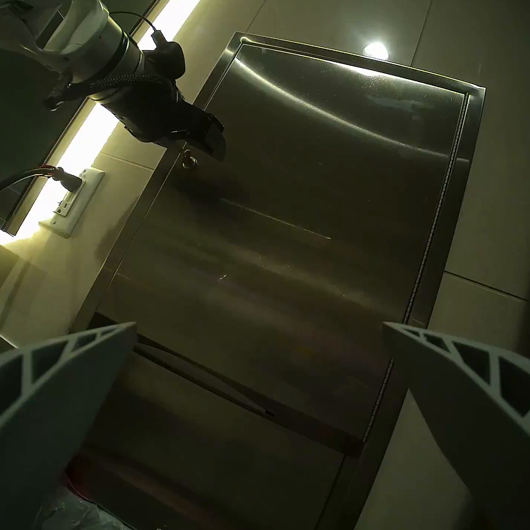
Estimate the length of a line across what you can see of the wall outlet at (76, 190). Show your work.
Physical size ≈ 12.0 cm
Opposite edges: (53, 232), (90, 168)
Apparent size = √((90 − 53)² + (232 − 168)²) = 74 px
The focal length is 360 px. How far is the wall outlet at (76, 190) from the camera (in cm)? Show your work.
Distance = focal length × physical size ÷ apparent size = 360 × 12.0 ÷ 74 = 58.4 cm
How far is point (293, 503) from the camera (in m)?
0.39
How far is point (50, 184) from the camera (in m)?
0.58
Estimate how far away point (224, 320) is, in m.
0.47
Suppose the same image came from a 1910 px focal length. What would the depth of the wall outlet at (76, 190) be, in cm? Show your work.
Distance = focal length × physical size ÷ apparent size = 1910 × 12.0 ÷ 74 = 309.7 cm
